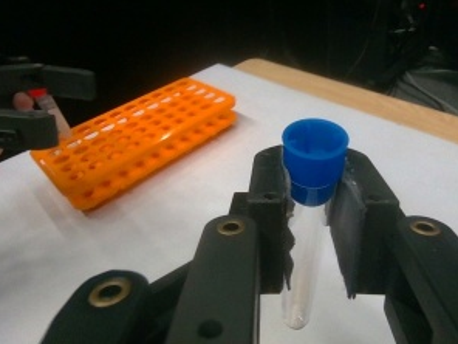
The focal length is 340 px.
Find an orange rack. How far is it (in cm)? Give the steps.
Position in the image: (121, 146)
Edge pixels: (54, 184), (221, 92)
Size in pixels = √((221 − 54)² + (184 − 92)²) = 191 px
Real size ≈ 23.6 cm
Depth = focal length × real size ÷ size in pixels = 340 × 23.6 ÷ 191 = 42.0 cm
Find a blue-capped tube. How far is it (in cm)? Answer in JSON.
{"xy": [314, 138], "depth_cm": 9.4}
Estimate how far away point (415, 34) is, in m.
1.862
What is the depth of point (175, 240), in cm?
34.0
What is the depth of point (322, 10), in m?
1.516
